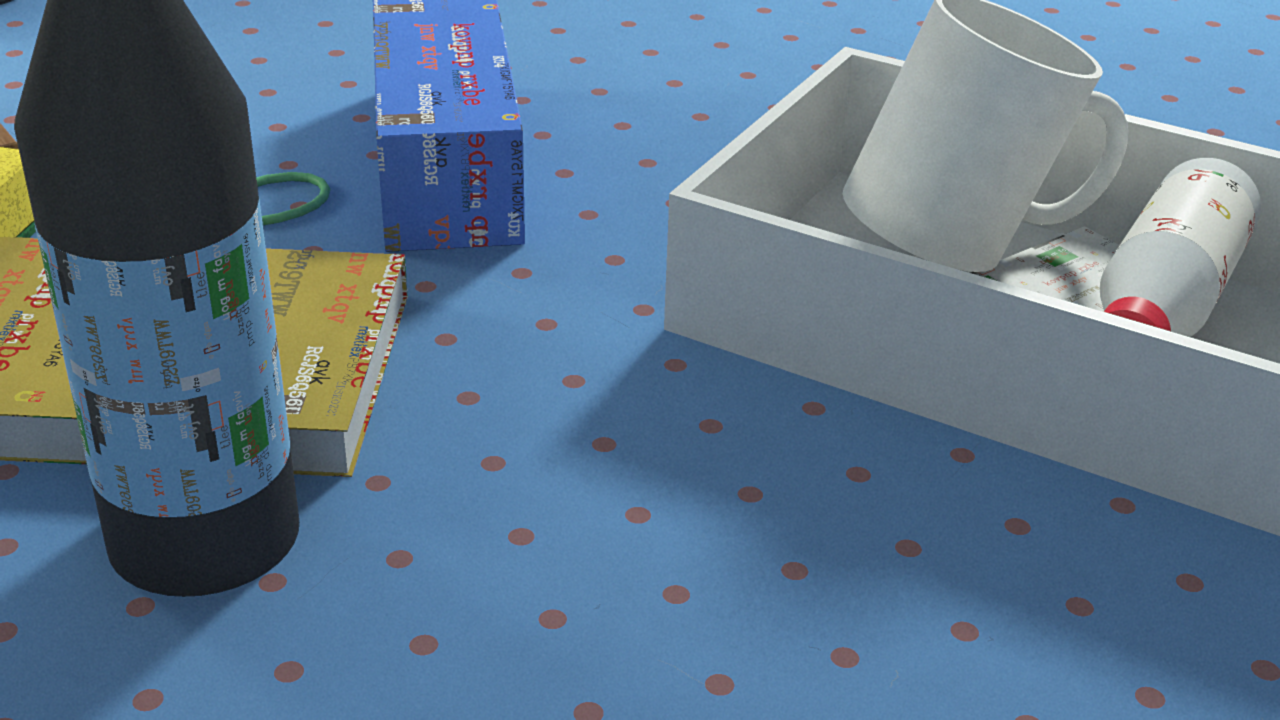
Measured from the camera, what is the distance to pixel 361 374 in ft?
2.271

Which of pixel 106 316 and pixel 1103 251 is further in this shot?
pixel 1103 251

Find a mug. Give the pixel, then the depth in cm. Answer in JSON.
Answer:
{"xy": [978, 135], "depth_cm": 71.7}

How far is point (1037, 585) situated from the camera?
2.061 ft

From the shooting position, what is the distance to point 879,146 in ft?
2.465

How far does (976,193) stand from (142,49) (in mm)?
387

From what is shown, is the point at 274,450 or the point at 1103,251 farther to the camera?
the point at 1103,251

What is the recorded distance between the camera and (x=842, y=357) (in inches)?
28.60

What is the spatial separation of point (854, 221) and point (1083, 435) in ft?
0.727

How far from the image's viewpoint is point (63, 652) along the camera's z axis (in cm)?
58.5

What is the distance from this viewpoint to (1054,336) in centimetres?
66.5

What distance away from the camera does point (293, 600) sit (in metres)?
0.611

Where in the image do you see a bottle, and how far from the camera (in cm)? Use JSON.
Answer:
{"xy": [1183, 247], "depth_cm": 70.0}

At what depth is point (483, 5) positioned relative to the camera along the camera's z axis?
3.057ft

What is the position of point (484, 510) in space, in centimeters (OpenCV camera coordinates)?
(-6.4, 6.2, 65.8)

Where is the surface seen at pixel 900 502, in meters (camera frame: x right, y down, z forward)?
(0.110, 0.060, 0.669)

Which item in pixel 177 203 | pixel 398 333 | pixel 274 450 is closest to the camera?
pixel 177 203

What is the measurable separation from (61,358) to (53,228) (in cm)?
18.5

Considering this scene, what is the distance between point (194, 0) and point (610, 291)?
1.548ft
